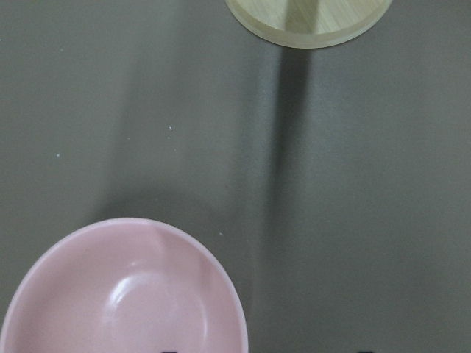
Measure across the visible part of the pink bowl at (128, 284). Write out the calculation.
True size ≈ 11.9 cm
Edge pixels: (20, 285), (232, 285)
Size in pixels = 232 - 20 = 212 px
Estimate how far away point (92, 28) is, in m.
0.30
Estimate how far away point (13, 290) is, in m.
0.25
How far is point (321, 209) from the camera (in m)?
0.24
